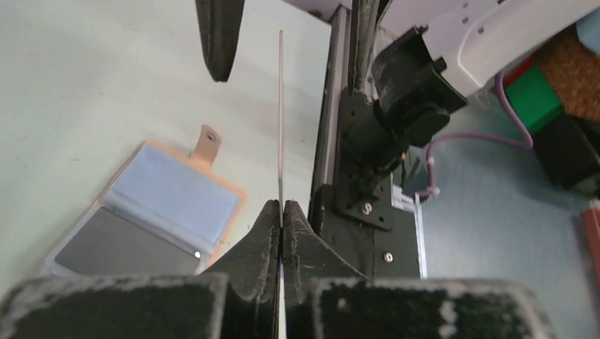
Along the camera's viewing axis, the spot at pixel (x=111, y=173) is 0.30 meters out.
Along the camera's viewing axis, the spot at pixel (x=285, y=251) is 0.09 meters out.
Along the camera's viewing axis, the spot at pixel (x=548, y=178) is 0.64 meters out.
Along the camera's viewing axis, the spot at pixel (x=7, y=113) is 0.29 meters out.
